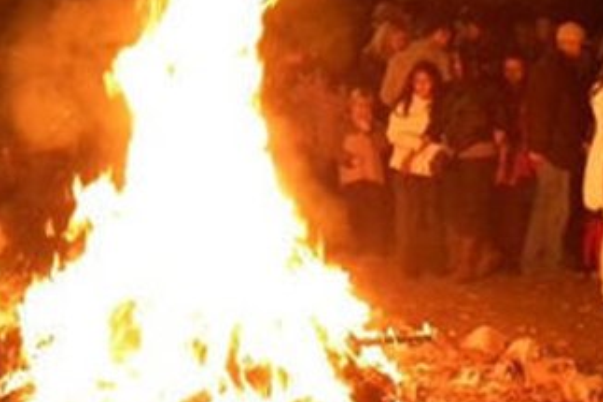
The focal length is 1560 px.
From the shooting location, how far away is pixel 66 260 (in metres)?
9.60

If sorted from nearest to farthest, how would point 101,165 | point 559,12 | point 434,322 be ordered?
1. point 434,322
2. point 101,165
3. point 559,12

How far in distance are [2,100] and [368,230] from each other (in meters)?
3.54

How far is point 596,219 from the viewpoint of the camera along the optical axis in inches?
527

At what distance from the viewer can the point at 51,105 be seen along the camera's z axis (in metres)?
14.8

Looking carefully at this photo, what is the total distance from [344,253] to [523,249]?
1.69m

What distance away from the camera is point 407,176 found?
1344cm

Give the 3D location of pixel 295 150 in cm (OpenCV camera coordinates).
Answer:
(-5, -45, 1408)

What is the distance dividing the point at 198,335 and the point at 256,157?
5.22 ft

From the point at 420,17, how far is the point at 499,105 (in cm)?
383

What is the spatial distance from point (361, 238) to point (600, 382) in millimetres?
5057

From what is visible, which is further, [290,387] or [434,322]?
[434,322]

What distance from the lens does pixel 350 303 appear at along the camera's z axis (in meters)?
9.97

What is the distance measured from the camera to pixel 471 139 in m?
13.1

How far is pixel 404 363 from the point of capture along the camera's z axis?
1042 centimetres

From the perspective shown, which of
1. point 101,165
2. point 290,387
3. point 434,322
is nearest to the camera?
point 290,387

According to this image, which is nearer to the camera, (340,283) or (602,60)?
(340,283)

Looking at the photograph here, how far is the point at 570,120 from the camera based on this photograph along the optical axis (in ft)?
42.6

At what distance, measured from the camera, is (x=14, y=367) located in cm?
886

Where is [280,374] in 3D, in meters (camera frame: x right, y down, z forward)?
(-0.12, 0.96, 8.72)

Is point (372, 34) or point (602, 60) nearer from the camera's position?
point (602, 60)

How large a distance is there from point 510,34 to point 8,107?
581cm

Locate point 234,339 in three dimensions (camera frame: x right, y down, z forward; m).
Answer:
(-0.38, 0.77, 8.76)
